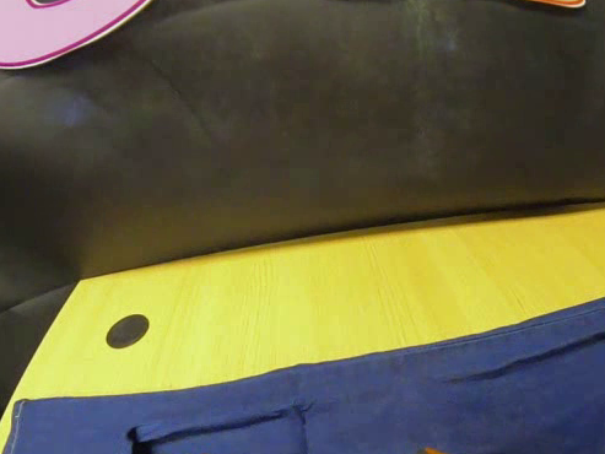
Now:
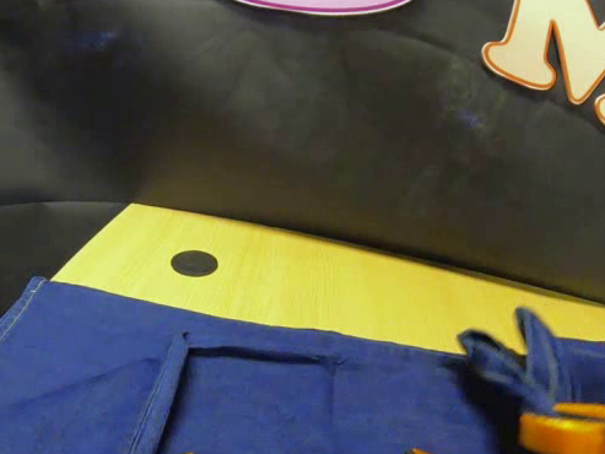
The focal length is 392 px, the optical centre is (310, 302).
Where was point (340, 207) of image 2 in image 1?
[254, 213]
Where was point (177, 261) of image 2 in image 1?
[112, 336]
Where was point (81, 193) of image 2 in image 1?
[34, 289]
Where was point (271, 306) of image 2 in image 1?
[199, 359]
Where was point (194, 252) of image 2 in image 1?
[128, 318]
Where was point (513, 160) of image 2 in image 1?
[420, 77]
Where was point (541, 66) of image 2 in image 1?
out of view
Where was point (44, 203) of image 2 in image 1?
[11, 308]
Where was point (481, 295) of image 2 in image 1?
[465, 247]
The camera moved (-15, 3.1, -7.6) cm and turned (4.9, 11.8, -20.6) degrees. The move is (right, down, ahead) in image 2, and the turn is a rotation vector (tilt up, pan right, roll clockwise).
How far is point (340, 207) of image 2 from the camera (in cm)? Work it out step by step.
Match in image 1: (254, 213)
Lens distortion: too large to triangulate
Depth: about 49.7 cm
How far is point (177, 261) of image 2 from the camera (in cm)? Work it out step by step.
Match in image 1: (112, 336)
Lens distortion: too large to triangulate
Depth: about 41.6 cm
